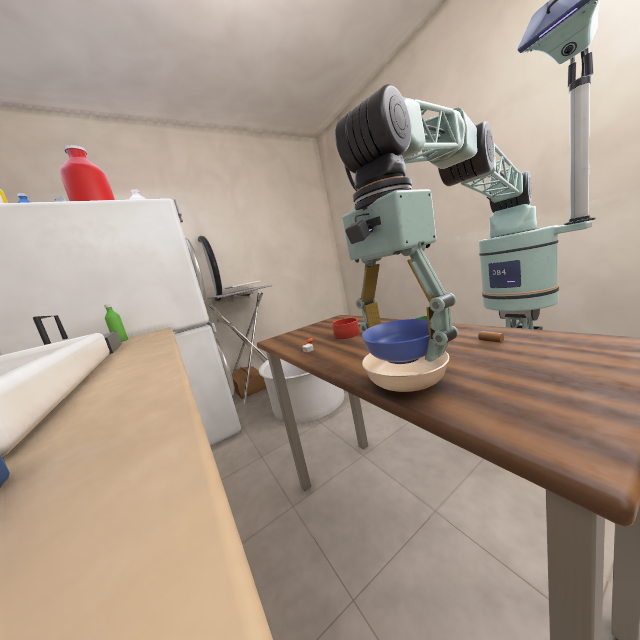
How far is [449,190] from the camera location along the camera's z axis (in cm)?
198.1

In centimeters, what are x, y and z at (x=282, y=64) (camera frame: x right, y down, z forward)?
(-28.6, -194.8, 191.6)

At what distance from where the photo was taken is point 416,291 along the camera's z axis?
8.177ft

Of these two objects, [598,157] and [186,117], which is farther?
[186,117]

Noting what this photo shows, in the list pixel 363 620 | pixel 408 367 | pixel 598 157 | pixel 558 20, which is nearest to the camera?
pixel 408 367

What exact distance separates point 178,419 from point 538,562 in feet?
3.998

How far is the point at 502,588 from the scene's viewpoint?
2.562 feet

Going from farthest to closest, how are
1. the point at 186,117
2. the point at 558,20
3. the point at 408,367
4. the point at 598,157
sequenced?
the point at 186,117 → the point at 598,157 → the point at 558,20 → the point at 408,367

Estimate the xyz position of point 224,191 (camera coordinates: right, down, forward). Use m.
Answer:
(-0.979, -1.317, 2.577)

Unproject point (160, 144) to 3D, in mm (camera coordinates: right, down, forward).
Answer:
(-1440, -1585, 2269)

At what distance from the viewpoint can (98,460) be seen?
0.978 feet

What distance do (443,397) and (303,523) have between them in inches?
41.27

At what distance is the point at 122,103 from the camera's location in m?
1.971

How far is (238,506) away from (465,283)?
2.188 metres

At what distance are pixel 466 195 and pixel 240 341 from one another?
2.455 m

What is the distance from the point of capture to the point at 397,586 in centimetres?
83.6

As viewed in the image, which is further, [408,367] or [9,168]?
[9,168]

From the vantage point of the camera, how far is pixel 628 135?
123.0 centimetres

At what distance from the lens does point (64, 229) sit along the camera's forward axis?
132.4 cm

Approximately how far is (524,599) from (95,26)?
10.400 feet

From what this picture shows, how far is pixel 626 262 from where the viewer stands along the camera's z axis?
134.3cm

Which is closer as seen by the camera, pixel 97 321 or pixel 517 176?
pixel 517 176

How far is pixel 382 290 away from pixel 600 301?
169.6 centimetres
